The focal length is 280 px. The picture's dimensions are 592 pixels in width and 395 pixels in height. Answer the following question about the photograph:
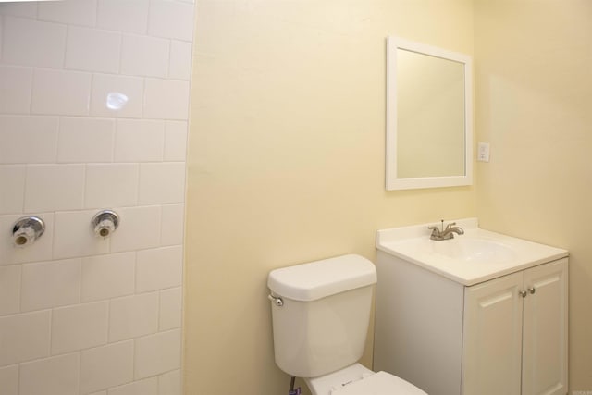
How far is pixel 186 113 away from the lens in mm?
971

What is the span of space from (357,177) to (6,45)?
1301 millimetres

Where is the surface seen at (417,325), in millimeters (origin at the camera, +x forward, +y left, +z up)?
(1248, -538, -565)

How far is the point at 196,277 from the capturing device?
108 centimetres

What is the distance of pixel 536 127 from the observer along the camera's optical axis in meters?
1.47

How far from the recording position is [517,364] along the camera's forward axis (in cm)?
121

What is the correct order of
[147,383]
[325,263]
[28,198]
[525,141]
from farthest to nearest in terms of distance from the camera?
[525,141] > [325,263] > [147,383] > [28,198]

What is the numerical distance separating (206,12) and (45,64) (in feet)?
1.85

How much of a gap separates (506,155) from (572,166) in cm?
30

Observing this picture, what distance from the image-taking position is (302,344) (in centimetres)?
109

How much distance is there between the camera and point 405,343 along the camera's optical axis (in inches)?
51.3

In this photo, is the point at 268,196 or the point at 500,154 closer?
the point at 268,196

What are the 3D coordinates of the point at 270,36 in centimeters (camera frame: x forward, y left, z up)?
(119, 11, 68)

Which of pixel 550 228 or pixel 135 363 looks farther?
pixel 550 228

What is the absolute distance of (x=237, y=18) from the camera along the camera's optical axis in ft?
3.69

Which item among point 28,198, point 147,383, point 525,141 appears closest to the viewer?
point 28,198

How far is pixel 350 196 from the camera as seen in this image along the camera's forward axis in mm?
1394

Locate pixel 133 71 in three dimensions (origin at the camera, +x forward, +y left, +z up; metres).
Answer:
(0.89, 0.51, 0.40)

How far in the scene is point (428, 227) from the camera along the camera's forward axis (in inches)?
62.6

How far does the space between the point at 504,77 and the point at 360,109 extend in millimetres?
912

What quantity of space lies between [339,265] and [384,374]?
44cm

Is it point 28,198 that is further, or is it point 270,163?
point 270,163

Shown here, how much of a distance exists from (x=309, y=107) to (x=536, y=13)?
1.31m
